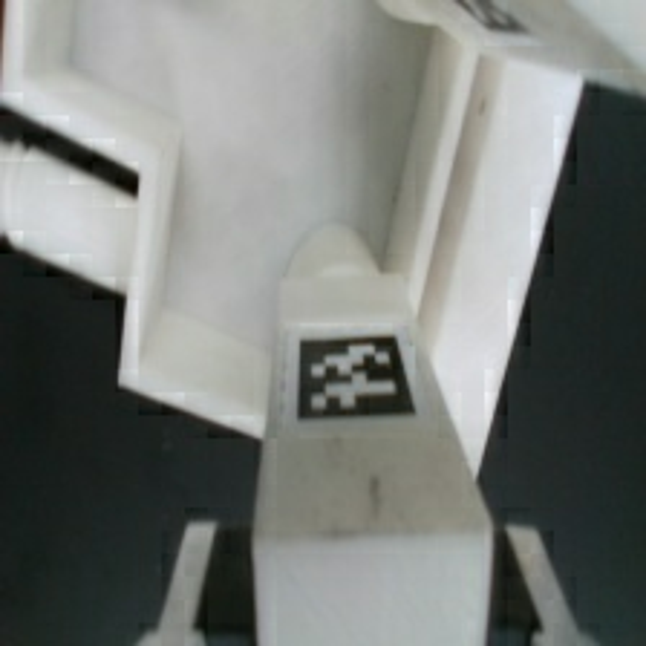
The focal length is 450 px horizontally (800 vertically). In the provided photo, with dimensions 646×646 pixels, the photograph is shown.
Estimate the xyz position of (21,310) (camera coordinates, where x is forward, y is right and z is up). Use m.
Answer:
(0.135, -0.091, 0.001)

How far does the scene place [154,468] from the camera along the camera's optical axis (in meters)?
0.149

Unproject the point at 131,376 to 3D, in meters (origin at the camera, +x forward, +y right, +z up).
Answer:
(0.113, -0.048, -0.008)

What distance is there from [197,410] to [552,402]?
119mm

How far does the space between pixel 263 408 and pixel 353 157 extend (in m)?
0.049

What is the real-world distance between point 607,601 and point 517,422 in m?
0.064

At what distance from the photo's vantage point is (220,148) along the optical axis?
13.0 centimetres

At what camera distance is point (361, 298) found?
0.095m

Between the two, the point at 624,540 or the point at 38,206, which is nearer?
the point at 38,206

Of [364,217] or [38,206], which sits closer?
[38,206]

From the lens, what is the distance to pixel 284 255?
138 mm

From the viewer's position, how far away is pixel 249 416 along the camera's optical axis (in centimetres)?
11.8

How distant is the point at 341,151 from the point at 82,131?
6.7 cm

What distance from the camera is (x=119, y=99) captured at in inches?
4.78

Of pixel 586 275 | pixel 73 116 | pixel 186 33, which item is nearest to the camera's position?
pixel 73 116

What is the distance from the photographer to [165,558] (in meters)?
0.156

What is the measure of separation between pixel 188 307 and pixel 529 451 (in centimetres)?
11.9

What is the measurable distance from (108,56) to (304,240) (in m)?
0.060

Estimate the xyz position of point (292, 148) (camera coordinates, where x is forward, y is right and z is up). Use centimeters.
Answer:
(13.2, -1.0, 2.8)

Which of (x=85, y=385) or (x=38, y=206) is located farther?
(x=85, y=385)

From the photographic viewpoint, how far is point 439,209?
11.2 centimetres

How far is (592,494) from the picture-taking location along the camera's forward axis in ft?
0.551

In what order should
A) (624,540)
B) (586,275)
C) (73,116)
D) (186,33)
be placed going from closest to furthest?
(73,116) < (186,33) < (586,275) < (624,540)
